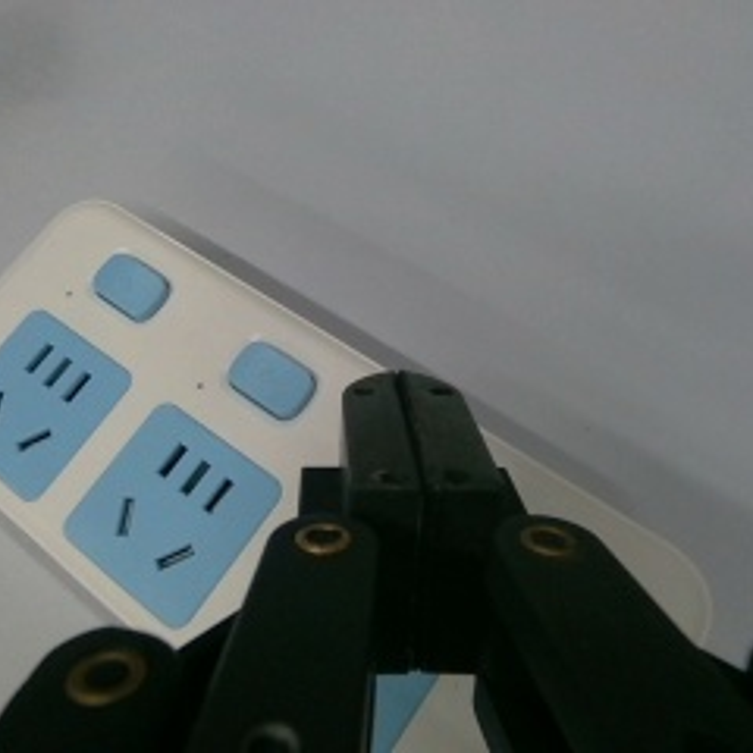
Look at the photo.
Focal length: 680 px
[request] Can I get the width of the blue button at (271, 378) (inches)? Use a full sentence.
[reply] The blue button at (271, 378) is approximately 0.5 in in width.
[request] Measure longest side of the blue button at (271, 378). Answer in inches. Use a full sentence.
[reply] At its longest, the blue button at (271, 378) measures roughly 0.7 in.
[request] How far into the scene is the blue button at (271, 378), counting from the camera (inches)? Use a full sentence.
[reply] From the lens, the blue button at (271, 378) is about 5.5 in away.
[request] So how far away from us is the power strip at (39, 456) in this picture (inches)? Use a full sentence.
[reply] Measured from the camera, the power strip at (39, 456) is 5.7 in away.
